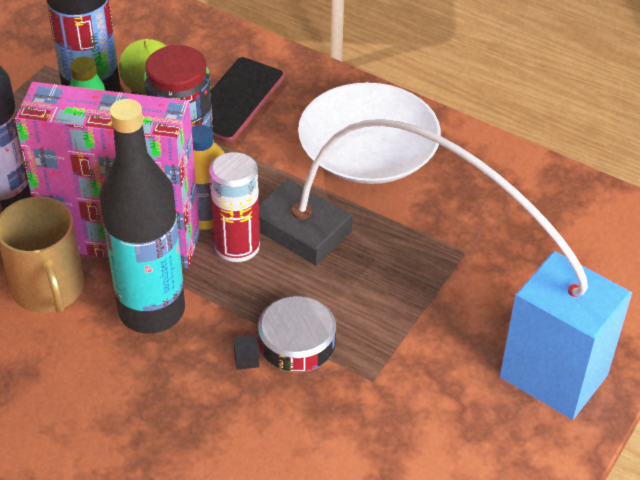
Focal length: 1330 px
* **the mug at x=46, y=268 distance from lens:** 1.42 m
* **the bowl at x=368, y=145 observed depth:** 1.67 m
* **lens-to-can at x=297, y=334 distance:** 1.43 m
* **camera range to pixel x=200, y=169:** 1.51 m
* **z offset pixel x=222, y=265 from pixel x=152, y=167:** 0.21 m
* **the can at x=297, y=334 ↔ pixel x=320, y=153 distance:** 0.21 m
